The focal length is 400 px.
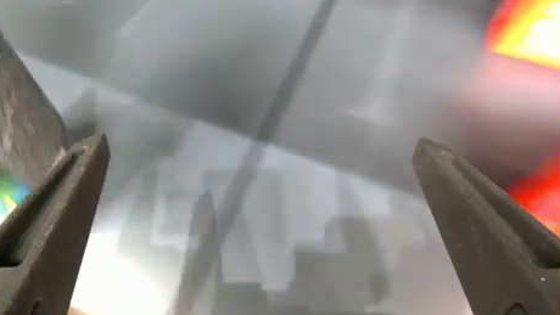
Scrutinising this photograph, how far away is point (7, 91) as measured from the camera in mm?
134

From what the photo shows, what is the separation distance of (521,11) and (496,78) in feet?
0.166

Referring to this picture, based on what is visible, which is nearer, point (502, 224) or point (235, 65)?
point (502, 224)

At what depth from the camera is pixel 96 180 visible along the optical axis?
105 mm

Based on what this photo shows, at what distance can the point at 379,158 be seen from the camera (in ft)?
0.857

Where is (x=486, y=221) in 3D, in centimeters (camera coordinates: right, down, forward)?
(4.4, 1.4, 9.2)

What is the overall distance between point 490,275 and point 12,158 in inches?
6.24

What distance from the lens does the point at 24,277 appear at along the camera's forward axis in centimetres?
6.7

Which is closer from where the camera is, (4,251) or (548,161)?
(4,251)

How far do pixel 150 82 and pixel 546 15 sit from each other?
0.843 ft

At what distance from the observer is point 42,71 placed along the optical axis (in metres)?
0.265

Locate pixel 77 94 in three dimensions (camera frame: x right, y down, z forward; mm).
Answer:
(-138, -43, 259)

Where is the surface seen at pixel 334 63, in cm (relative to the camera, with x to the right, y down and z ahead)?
(3.9, -6.9, 30.1)

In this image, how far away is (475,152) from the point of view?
27.1cm

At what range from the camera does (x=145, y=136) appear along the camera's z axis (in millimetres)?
249

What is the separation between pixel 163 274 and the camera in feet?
0.671

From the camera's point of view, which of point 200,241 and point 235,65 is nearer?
point 200,241

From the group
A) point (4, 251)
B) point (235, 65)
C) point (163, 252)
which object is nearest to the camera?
point (4, 251)

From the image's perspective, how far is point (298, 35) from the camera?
31.0 cm

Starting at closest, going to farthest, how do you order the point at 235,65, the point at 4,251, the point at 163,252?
the point at 4,251, the point at 163,252, the point at 235,65

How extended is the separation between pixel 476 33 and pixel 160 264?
27.9cm

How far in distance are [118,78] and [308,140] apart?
5.46 inches
